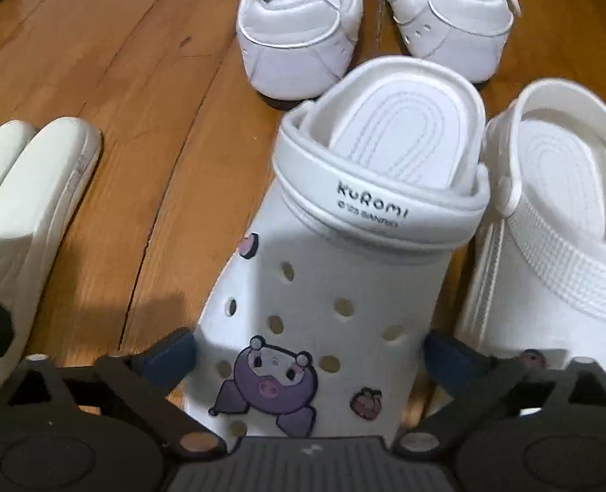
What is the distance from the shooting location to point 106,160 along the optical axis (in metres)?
0.277

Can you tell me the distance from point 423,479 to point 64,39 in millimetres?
571

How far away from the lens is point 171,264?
0.767 feet

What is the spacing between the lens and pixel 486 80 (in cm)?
26.8

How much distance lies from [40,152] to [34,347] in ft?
0.540

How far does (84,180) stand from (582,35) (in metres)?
0.537

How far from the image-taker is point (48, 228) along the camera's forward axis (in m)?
0.244

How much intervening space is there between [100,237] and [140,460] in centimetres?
23.8

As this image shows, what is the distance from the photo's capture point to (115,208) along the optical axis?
25.7cm

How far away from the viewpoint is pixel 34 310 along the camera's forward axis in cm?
22.7

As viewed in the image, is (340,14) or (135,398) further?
(340,14)

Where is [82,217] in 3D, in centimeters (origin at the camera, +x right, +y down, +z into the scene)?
(-17.2, -2.2, 25.8)

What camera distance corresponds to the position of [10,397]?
0.197ft

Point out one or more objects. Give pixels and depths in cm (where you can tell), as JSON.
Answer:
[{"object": "sneakers", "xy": [308, 24], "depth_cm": 19.3}, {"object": "floor", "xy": [148, 64], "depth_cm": 32.1}, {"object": "charm-covered clog", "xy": [338, 300]}]

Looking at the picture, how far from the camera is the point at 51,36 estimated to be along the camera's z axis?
394mm

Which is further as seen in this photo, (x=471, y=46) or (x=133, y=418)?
(x=471, y=46)

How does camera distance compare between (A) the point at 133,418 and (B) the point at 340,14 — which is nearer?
(A) the point at 133,418

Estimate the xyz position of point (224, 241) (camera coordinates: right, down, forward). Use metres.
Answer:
(-0.049, -0.003, 0.236)
